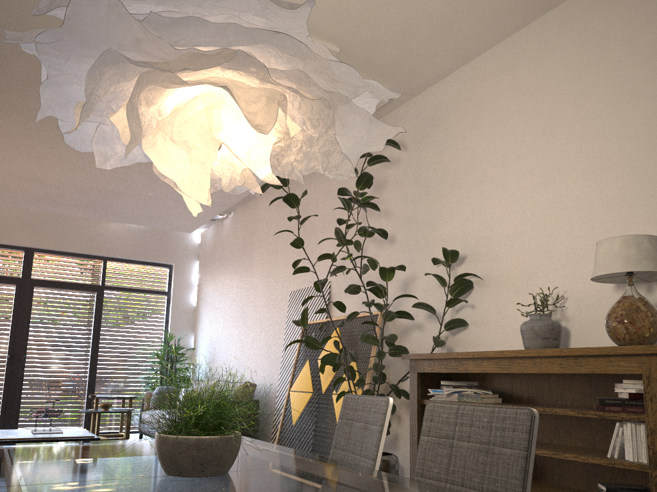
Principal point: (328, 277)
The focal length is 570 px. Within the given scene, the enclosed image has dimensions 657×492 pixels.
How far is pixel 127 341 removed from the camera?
964cm

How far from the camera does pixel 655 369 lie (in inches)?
105

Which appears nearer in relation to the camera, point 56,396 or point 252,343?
point 252,343

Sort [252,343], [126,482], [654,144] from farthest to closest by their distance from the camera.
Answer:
[252,343], [654,144], [126,482]

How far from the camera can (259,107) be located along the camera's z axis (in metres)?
1.47

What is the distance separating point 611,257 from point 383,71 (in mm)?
2656

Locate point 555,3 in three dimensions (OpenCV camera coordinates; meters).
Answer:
(1.56, -1.88, 3.89)

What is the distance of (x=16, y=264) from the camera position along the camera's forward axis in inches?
352

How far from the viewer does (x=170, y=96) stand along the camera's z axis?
65.9 inches

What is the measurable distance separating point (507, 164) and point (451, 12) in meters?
1.15

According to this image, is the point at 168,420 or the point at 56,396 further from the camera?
the point at 56,396

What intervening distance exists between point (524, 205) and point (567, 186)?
0.35m

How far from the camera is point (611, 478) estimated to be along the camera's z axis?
3178 mm

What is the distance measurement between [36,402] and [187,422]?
852cm

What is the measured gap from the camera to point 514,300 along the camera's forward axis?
396 cm

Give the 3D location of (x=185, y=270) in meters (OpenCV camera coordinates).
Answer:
(-2.56, -0.12, 10.14)

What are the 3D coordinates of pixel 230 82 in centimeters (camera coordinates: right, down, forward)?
(-26, -51, 150)

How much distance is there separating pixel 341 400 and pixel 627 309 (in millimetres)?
2903

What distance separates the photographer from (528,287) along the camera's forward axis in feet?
12.7

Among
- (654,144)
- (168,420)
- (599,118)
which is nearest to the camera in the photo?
(168,420)

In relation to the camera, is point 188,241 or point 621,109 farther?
point 188,241

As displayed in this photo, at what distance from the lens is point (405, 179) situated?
17.1 ft

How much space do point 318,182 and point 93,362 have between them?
17.0 ft
